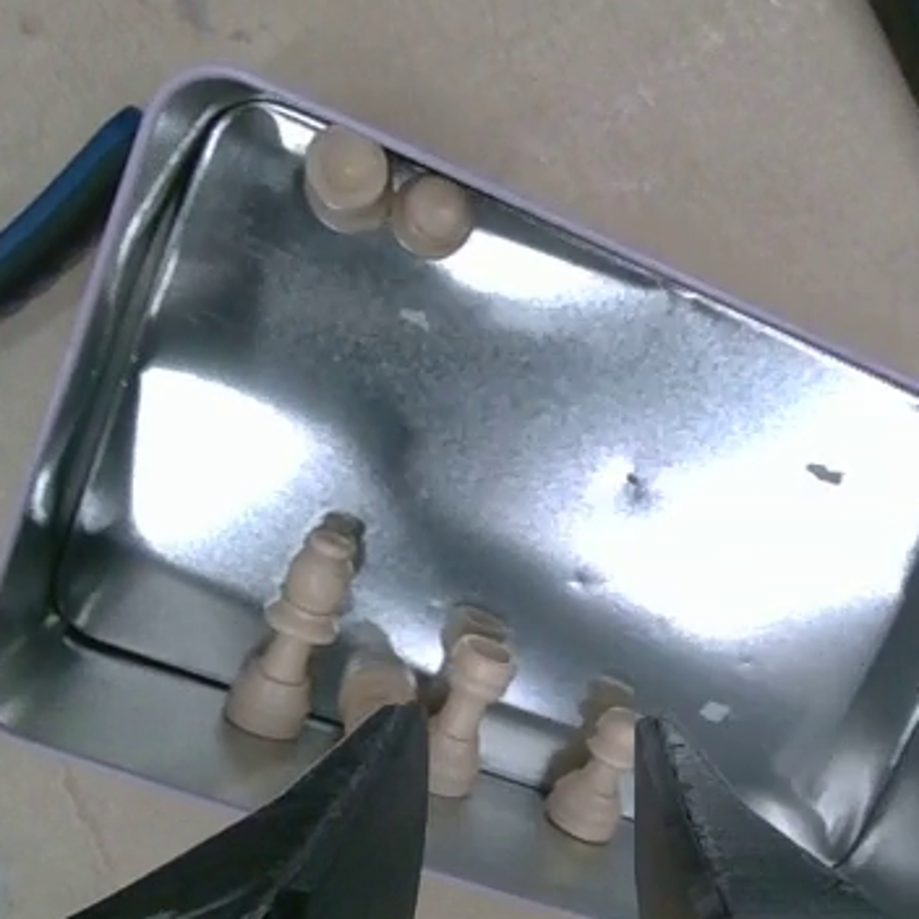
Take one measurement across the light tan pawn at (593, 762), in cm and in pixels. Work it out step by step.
Real size ≈ 2.7 cm
Edges: (576, 837), (606, 712)
Size in pixels = √((606 − 576)² + (837 − 712)²) = 129 px
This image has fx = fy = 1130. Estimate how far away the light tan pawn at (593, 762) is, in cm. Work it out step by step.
Distance from the camera = focal length × real size ÷ size in pixels = 1130 × 2.7 ÷ 129 = 23.7 cm
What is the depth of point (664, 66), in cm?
22.0
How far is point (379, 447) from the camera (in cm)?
23.0
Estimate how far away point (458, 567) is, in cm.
24.0
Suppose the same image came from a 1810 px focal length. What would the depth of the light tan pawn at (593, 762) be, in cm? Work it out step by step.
Distance from the camera = focal length × real size ÷ size in pixels = 1810 × 2.7 ÷ 129 = 37.9 cm
